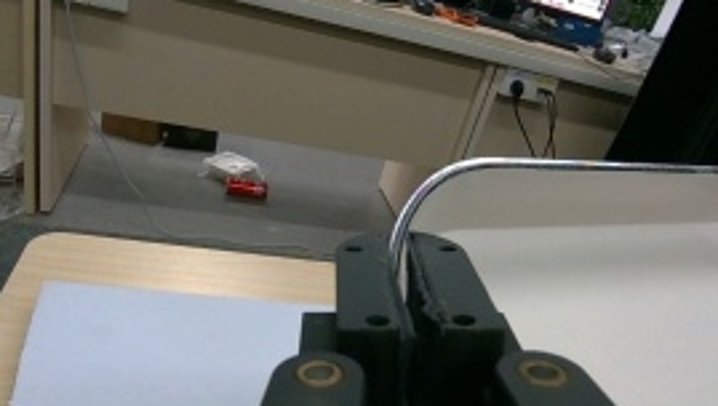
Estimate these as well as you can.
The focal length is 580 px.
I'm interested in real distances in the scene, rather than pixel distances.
Measure the point at [166, 228] to the point at [348, 172], straight line. Round it.
Around 3 ft
